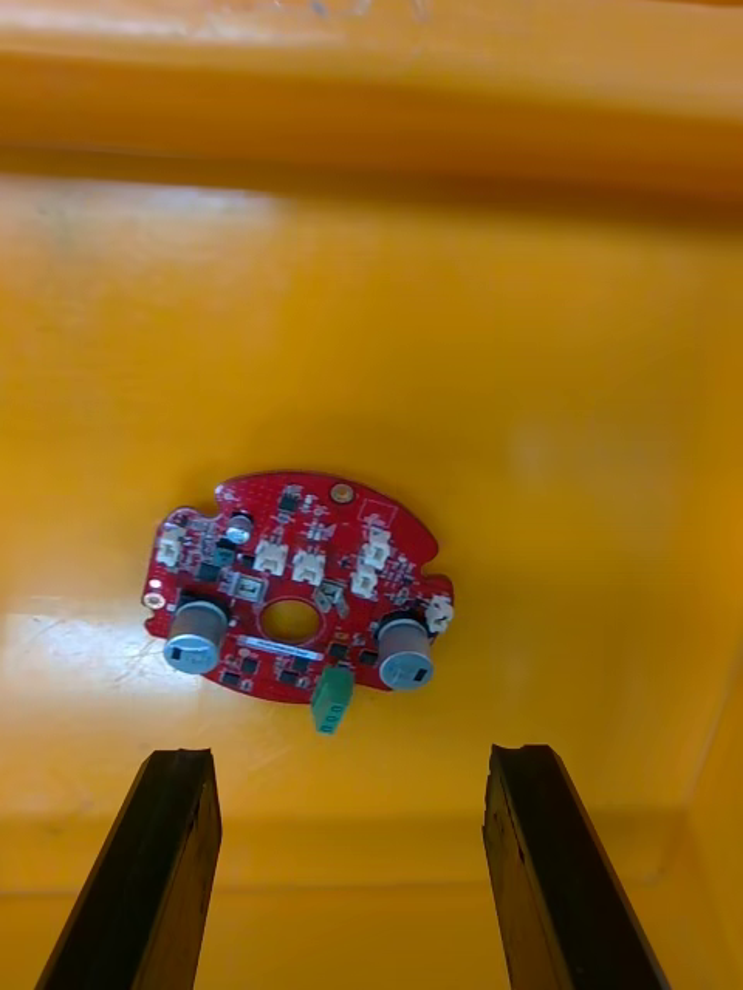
**Question:** narrower than 0.041 m, the circuit board at <296, 594>? Answer in JSON.
**Answer:** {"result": false}

**Question:** Compute the depth of the circuit board at <296, 594> in camera coordinates. Give it in m. Answer in JSON.
**Answer:** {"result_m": 0.184}

